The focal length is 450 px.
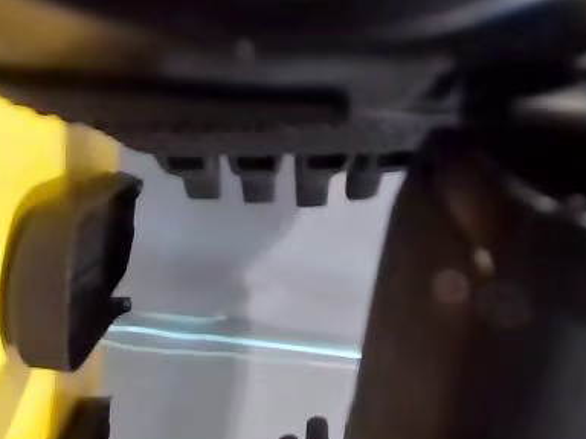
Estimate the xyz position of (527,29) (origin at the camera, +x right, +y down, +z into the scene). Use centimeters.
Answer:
(2.2, -1.8, 4.6)

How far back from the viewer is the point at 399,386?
0.057 meters

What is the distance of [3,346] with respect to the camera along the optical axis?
29.2 cm

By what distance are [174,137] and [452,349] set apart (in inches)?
2.01

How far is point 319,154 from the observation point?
0.080 meters

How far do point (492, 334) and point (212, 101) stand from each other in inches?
1.64

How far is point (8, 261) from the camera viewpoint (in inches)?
11.26

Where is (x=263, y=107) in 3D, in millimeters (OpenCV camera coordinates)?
(-4, -14, 60)

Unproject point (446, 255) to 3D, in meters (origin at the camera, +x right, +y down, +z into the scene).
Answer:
(0.017, 0.004, 0.051)

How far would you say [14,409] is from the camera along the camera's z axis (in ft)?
1.041

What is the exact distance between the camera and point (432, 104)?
57 mm

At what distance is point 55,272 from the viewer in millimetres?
295

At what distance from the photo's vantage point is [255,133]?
70mm

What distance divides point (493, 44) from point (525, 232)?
0.019m

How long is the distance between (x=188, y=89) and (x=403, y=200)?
30 millimetres

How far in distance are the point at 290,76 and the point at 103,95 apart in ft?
0.077

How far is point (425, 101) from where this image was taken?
5.6 centimetres
